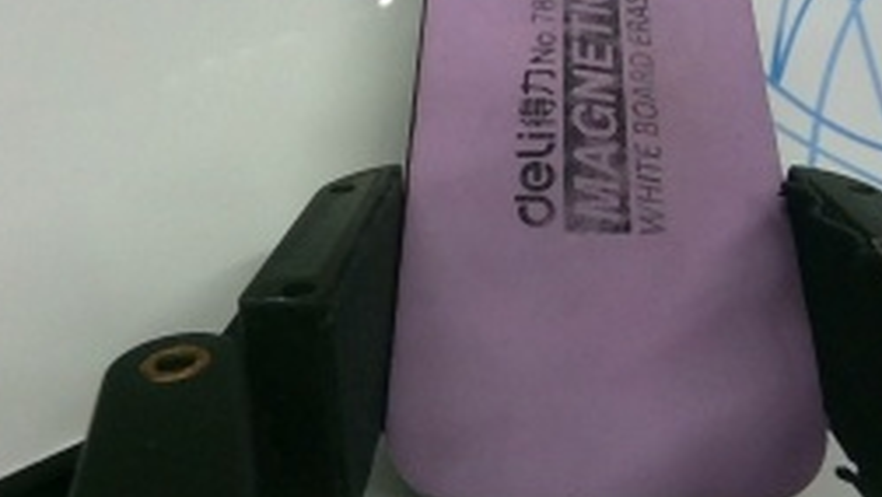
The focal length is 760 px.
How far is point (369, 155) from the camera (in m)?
0.135
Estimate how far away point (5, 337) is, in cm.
11.5
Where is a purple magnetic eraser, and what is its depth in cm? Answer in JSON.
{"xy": [607, 390], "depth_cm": 8.2}
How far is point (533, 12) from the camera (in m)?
0.101
